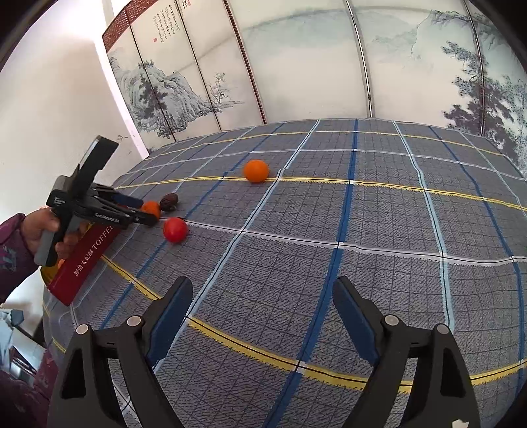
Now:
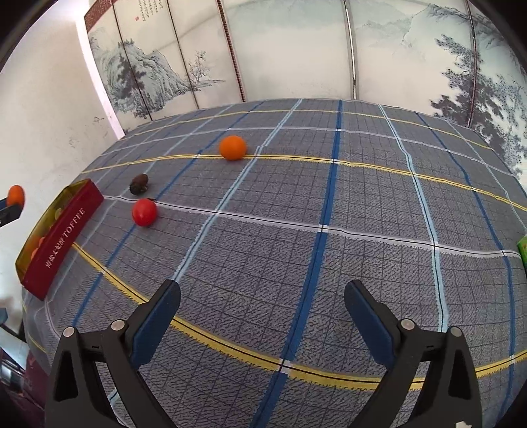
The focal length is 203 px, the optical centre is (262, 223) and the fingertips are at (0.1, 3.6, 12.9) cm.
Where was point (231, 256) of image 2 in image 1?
[256, 271]
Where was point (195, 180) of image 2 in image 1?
[222, 201]
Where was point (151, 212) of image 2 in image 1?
[181, 229]
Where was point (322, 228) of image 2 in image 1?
[338, 245]
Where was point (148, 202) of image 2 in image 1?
[179, 221]
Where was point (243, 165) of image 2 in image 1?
[266, 187]
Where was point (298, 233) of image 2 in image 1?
[316, 249]
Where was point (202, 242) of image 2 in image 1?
[229, 257]
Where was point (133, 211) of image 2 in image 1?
[164, 228]
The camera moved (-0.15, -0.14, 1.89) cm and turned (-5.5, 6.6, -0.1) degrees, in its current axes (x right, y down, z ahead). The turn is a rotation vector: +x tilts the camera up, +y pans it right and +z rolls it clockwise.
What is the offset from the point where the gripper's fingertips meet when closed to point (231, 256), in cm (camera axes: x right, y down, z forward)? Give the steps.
Same point in image 1: (256, 271)
Lens distortion: small
Without the rotation = (256, 271) rotated by (5.5, -6.6, 0.1) degrees = (233, 251)
Disparity in y = 251 − 256 = -5 px, too small to triangulate
Depth ≈ 15.9 cm
Right of the camera = (x − centre x) × depth ÷ focal length = (231 − 262) × 15.9 ÷ 203 = -2.4 cm
Down from the camera = (y − centre y) × depth ÷ focal length = (256 − 223) × 15.9 ÷ 203 = 2.6 cm
Offset = (right, down, depth) − fingertips = (-2.4, 2.6, 15.9) − (0.1, 3.6, 12.9) = (-2.5, -1.0, 3.0) cm
Between the fingers? no
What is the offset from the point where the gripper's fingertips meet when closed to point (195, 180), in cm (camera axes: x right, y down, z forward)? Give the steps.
Same point in image 1: (222, 201)
Lens distortion: small
Without the rotation = (222, 201) rotated by (5.5, -6.6, 0.1) degrees = (196, 180)
Disparity in x = 196 − 195 = 1 px, too small to triangulate
Depth ≈ 25.0 cm
Right of the camera ≈ -8.7 cm
Down from the camera ≈ -5.6 cm
Offset = (right, down, depth) − fingertips = (-8.7, -5.6, 25.0) − (0.1, 3.6, 12.9) = (-8.8, -9.2, 12.1) cm
Between the fingers? no
